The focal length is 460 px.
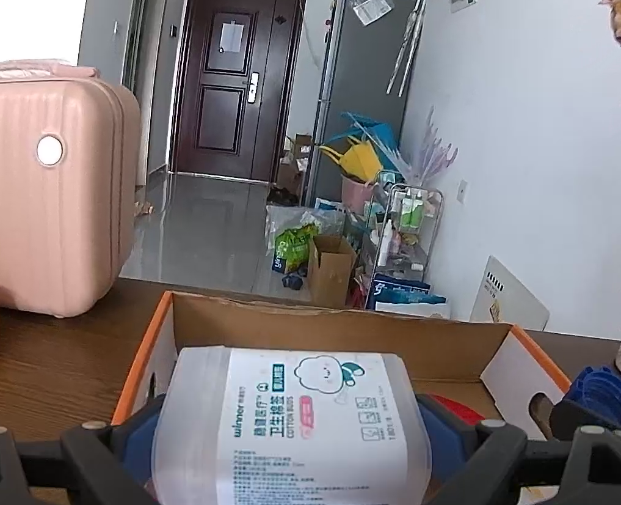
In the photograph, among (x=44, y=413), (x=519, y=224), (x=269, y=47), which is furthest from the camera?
(x=269, y=47)

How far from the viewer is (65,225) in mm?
373

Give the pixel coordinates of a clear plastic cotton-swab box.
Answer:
[294, 433]

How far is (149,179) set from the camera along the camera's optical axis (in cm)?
419.3

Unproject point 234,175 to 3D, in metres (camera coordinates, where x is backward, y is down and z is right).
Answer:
(-4.733, -0.813, -0.791)

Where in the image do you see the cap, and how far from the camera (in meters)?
(611,399), 0.183 meters

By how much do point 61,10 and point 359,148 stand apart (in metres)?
1.956

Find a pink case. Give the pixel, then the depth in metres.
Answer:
(7, 194), 0.354 metres

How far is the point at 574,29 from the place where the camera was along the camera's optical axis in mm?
1055

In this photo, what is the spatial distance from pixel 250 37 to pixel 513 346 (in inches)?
179.16

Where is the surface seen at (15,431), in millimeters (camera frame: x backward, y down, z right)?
(-268, 128, -219)

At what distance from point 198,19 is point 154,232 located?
2.549m

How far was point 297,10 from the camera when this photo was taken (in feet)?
13.698

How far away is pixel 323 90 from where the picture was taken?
2863mm

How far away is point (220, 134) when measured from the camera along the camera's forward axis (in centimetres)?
458.0

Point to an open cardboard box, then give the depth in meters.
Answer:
(330, 319), 0.395 meters

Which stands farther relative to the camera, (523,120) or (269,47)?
(269,47)

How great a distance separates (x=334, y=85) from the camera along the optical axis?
9.321 ft

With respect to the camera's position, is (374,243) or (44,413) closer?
(44,413)

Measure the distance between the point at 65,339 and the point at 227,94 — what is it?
175.00 inches

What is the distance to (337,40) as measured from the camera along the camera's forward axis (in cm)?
272.6
